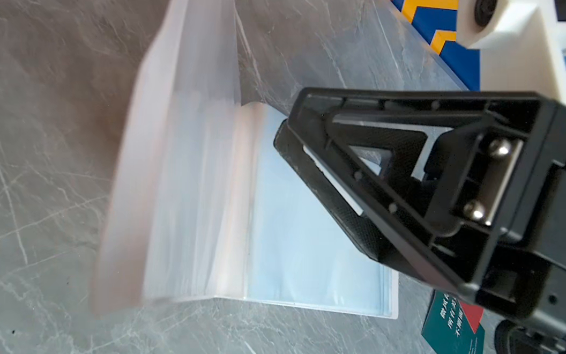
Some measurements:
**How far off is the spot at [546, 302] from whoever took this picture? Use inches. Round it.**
The depth at the spot at [546, 302] is 5 in.

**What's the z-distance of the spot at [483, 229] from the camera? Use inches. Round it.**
The camera sees the spot at [483, 229] at a depth of 5 in.

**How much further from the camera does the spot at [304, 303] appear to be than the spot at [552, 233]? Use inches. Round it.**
The range offset of the spot at [304, 303] beyond the spot at [552, 233] is 7 in.

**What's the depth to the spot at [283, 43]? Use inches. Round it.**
The estimated depth of the spot at [283, 43] from the camera is 14 in.

